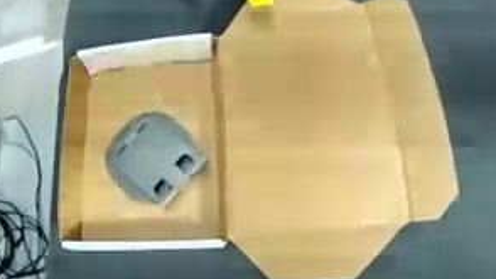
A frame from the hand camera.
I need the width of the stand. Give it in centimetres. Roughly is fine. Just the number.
8
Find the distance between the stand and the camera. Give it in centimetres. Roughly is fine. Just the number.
32
